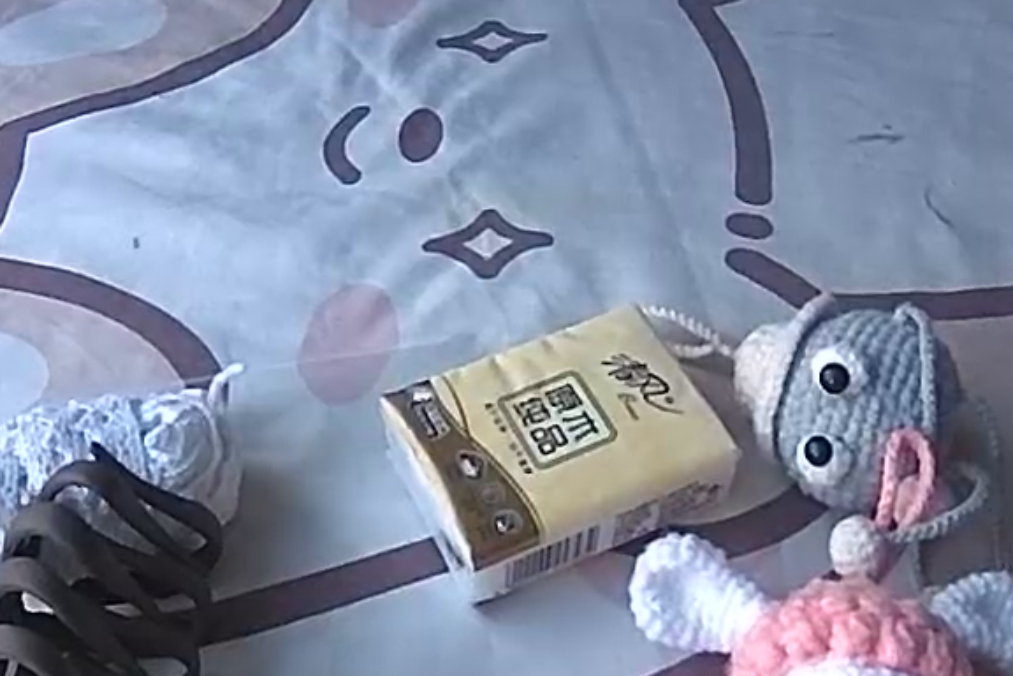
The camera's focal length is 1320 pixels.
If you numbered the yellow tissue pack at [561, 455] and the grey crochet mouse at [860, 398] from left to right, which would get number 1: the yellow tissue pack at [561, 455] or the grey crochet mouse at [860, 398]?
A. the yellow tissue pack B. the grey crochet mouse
A. the yellow tissue pack
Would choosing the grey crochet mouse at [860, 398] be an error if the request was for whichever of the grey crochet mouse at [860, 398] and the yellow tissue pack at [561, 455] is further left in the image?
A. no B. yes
B. yes
